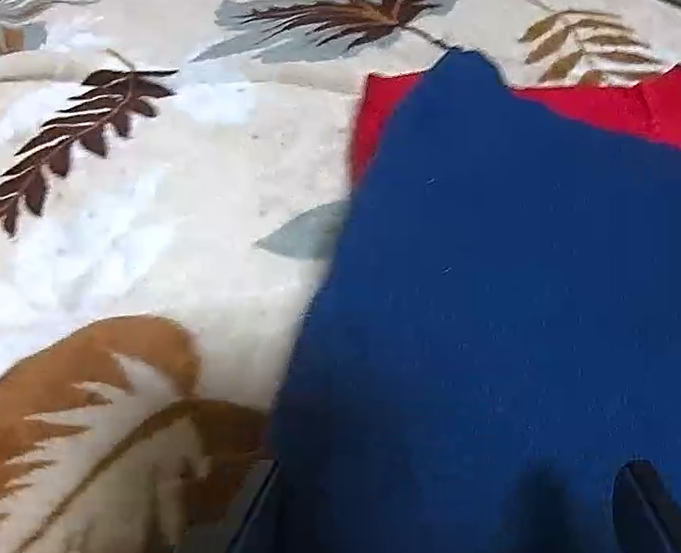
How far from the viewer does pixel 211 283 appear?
0.646 ft

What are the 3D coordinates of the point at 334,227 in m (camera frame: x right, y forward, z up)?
(-0.003, 0.213, 0.018)

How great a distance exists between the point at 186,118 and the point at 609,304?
203 mm

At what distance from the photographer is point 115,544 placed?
0.139 meters

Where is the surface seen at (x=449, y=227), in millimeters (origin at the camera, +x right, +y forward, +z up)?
(35, 180, 16)

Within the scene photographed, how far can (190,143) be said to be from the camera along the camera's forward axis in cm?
24.6

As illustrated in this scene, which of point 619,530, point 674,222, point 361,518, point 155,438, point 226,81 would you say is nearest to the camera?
point 619,530

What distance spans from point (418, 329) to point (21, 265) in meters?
0.164

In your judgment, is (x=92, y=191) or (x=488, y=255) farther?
(x=92, y=191)

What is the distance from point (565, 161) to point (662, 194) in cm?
4.1

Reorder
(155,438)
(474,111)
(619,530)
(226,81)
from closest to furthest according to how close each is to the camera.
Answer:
(619,530)
(155,438)
(474,111)
(226,81)

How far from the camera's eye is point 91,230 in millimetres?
216

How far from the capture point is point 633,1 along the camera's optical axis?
0.339m

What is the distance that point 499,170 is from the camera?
19.5cm

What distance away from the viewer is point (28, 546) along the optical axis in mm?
138

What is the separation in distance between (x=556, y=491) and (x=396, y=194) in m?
0.108

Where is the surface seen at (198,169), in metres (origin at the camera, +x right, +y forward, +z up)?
(-0.061, 0.234, 0.045)

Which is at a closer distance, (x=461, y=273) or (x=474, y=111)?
(x=461, y=273)

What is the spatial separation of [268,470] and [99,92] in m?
0.250

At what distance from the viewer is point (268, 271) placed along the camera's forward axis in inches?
7.89

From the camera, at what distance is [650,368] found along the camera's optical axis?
0.145 m

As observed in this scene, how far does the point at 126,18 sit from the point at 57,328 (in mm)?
246
